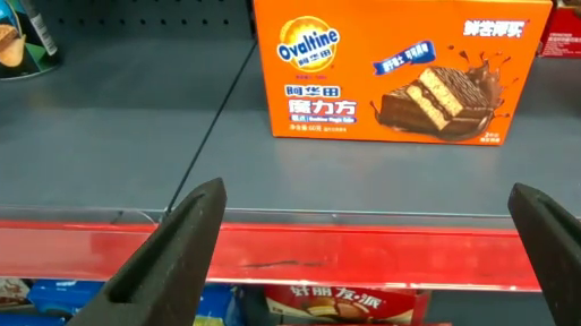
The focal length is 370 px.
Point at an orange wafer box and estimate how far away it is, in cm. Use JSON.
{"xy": [402, 68], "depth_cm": 25.0}
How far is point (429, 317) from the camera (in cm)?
61.6
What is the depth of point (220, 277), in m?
0.240
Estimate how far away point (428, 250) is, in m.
0.226
